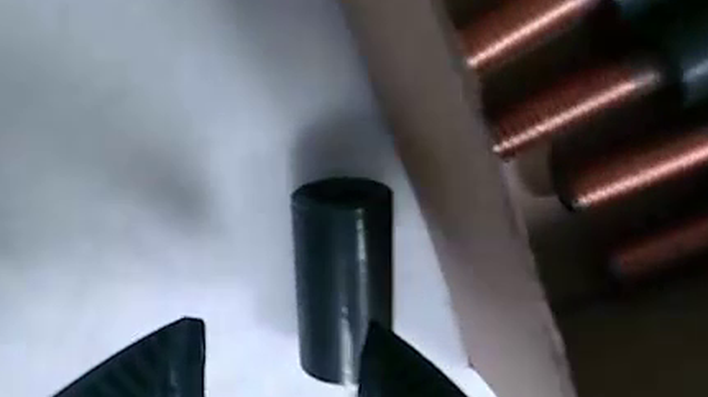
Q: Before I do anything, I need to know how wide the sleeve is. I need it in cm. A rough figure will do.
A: about 2 cm
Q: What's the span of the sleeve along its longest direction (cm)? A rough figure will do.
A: about 4 cm
